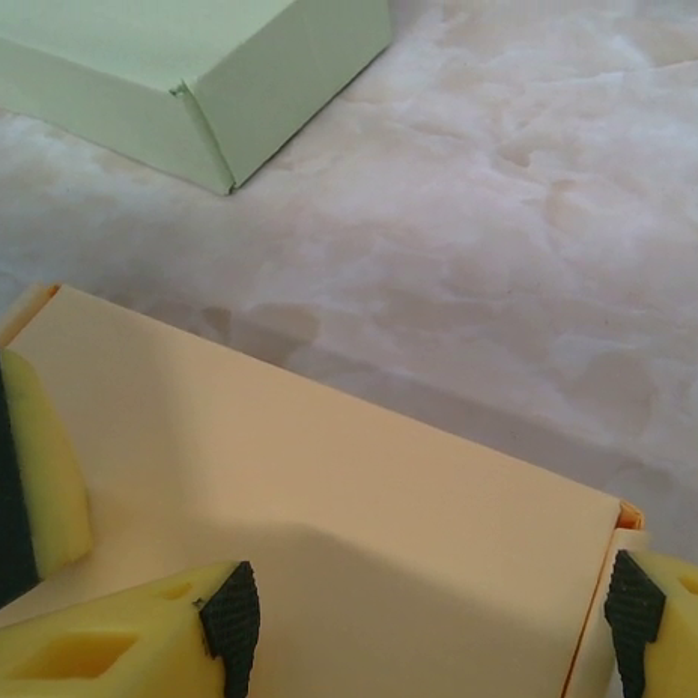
> How far is the box seen at (196,89) from my fingertips? Tell me briefly.
My estimate: 16.8 centimeters.
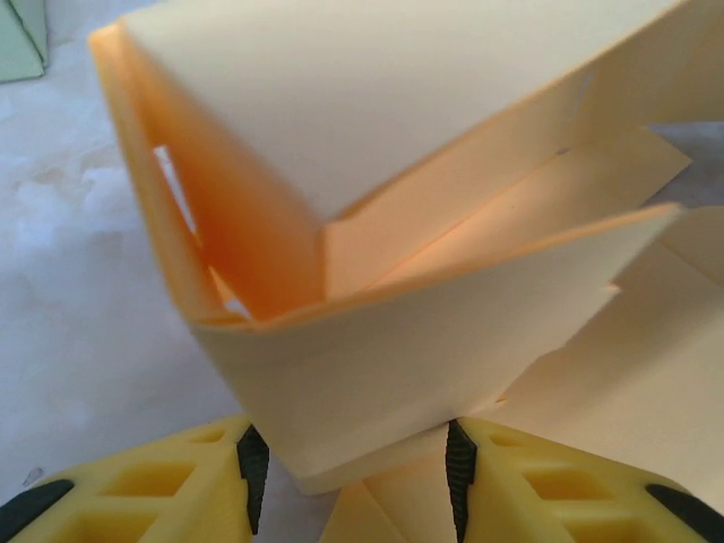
> How far is the pale green box seen at (24,36) from my fingertips? Tell me briefly.
My estimate: 19.3 centimeters.
